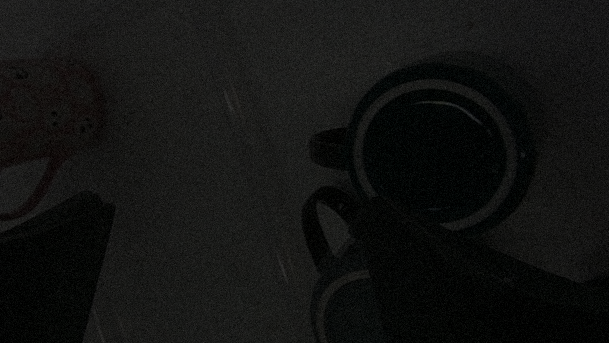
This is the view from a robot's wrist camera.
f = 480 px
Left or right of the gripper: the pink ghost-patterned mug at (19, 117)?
Left
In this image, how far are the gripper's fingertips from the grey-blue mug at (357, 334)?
13.8 cm
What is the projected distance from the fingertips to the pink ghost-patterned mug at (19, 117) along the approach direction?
16.2 cm
